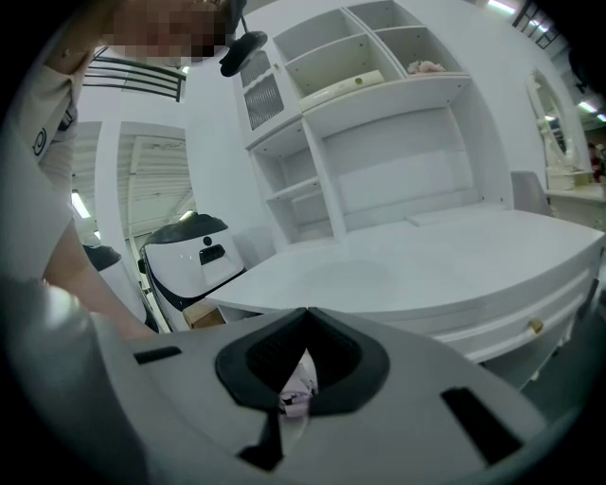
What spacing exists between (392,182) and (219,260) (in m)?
0.969

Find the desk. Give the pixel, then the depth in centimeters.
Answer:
[425,255], 23.5 centimeters

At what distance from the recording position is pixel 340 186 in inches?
26.03

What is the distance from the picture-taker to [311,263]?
15.21 inches

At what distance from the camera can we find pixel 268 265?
47.8 cm

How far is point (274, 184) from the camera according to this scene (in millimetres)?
651

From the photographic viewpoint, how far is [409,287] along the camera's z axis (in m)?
0.170

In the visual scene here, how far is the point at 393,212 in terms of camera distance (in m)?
0.590

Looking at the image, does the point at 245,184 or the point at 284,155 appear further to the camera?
the point at 245,184

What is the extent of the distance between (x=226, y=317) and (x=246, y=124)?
2.479 feet

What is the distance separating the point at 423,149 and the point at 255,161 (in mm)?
750

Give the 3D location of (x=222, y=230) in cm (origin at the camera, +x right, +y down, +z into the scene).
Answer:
(-49.9, -5.7, 79.1)

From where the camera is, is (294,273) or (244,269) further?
(244,269)

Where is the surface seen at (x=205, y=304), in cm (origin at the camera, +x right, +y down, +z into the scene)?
(-37.1, 24.0, 44.3)

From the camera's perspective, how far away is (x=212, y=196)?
109.0 cm

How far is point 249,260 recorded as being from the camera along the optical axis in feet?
3.558

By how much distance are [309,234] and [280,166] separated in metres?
0.406

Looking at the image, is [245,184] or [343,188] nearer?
[343,188]
